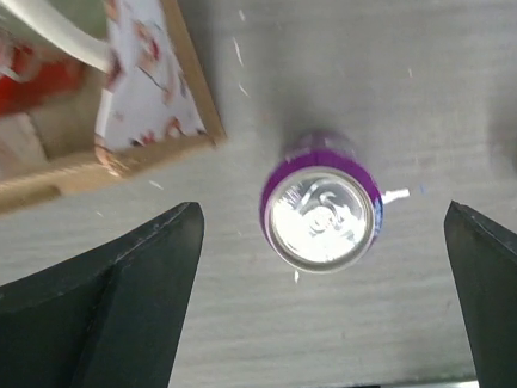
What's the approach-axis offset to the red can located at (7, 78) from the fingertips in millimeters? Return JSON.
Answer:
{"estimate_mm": 102}
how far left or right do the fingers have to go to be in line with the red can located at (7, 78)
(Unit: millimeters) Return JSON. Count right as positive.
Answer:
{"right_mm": -163}
